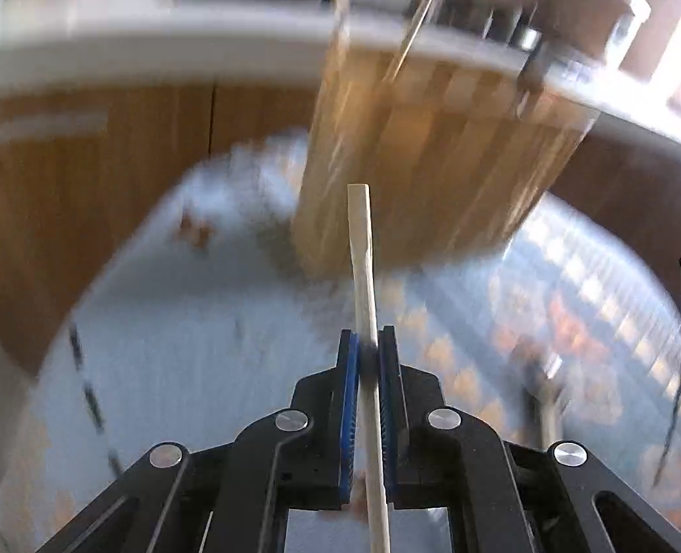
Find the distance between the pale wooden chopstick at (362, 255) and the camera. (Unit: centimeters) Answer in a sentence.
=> The range from the camera to the pale wooden chopstick at (362, 255) is 13.8 centimeters.
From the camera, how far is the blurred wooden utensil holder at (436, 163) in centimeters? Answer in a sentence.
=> The picture puts the blurred wooden utensil holder at (436, 163) at a depth of 21.8 centimeters.
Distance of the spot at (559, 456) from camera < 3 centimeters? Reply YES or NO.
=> NO
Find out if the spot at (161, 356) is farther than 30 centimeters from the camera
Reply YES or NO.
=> NO
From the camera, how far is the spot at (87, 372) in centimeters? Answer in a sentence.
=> Judging by eye, the spot at (87, 372) is 19.3 centimeters from the camera.
